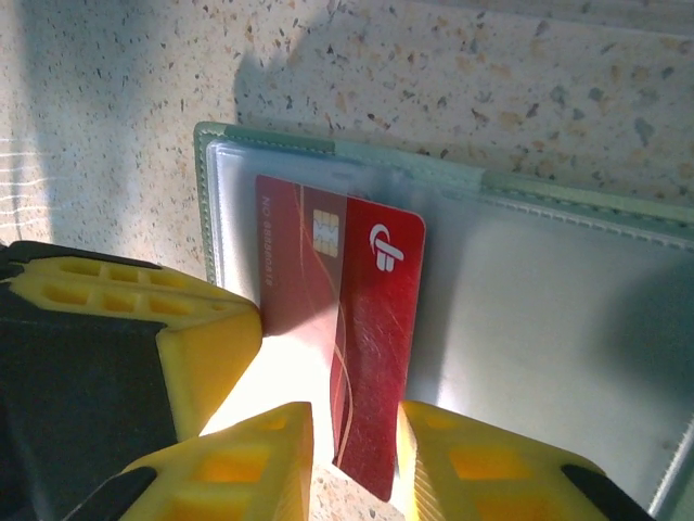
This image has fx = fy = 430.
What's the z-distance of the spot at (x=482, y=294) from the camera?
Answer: ~8.7cm.
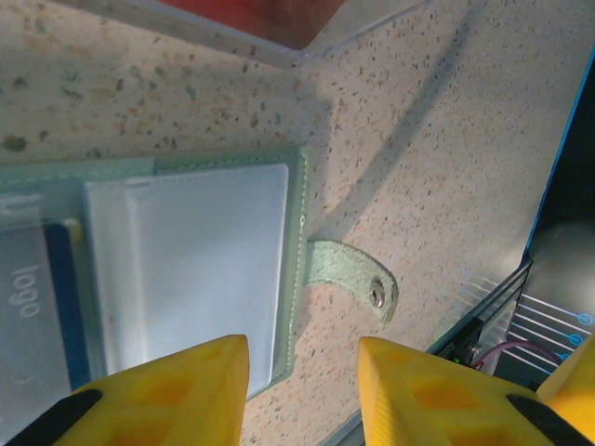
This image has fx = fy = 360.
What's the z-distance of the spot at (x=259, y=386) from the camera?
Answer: ~14.8cm.
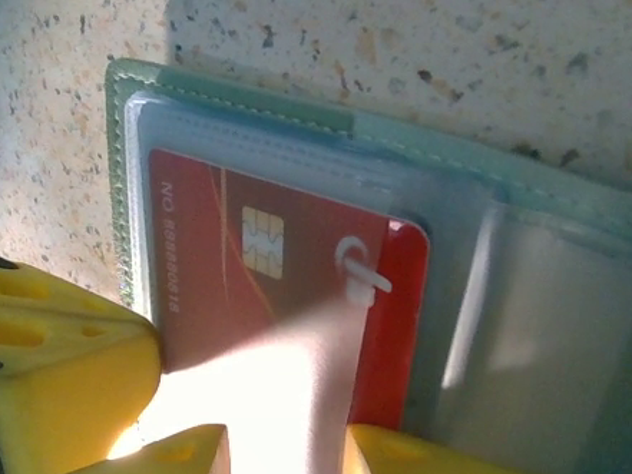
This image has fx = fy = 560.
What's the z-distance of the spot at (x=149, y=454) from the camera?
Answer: ~7.6cm.
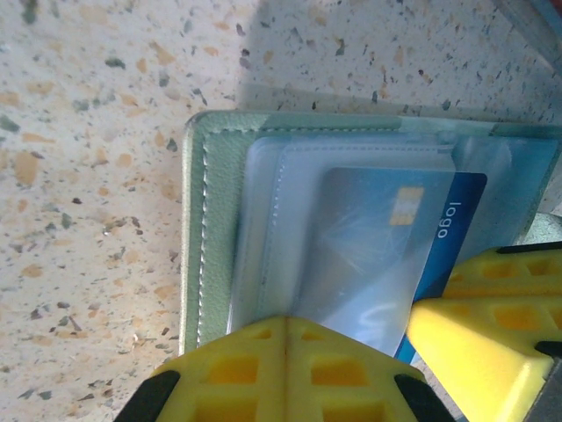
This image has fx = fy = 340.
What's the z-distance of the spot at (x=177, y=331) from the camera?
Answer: ~8.5cm.
